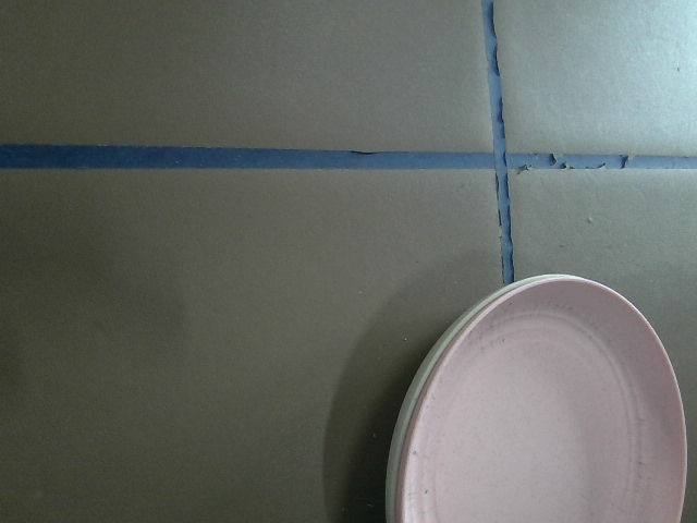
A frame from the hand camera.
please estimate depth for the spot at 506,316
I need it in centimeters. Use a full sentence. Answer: From the viewpoint of this photo, the spot at 506,316 is 29.3 cm away.
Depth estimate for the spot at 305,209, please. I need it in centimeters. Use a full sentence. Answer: The range from the camera to the spot at 305,209 is 25.5 cm.
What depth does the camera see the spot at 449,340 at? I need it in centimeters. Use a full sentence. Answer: From the look of it, the spot at 449,340 is 25.7 cm from the camera.
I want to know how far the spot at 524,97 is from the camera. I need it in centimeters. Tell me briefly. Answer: The spot at 524,97 is at a depth of 32.3 cm.
